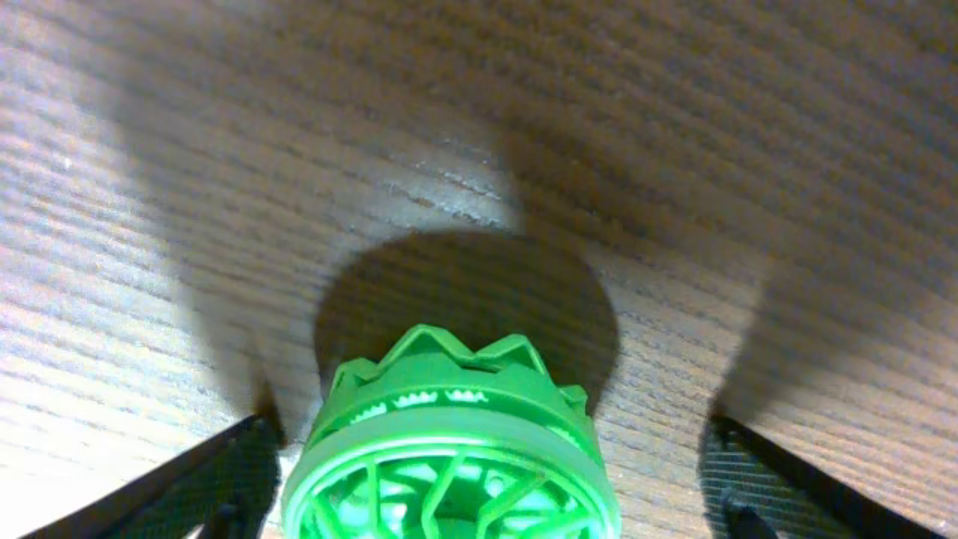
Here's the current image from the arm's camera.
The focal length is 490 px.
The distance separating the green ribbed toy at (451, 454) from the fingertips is 3.6 cm.
